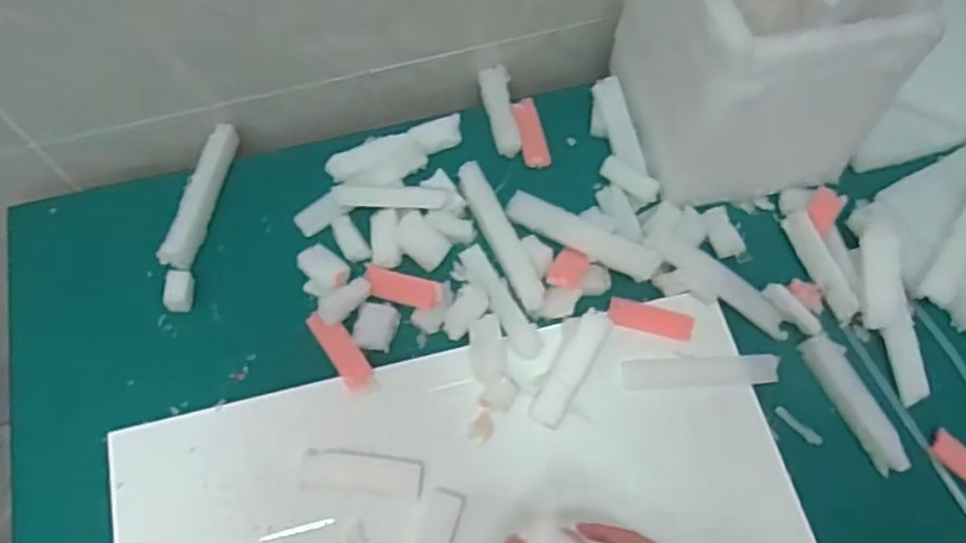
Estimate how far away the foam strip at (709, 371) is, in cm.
69.7
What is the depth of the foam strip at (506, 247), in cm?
72.8
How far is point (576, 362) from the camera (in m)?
0.67
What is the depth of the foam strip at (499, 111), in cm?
80.3
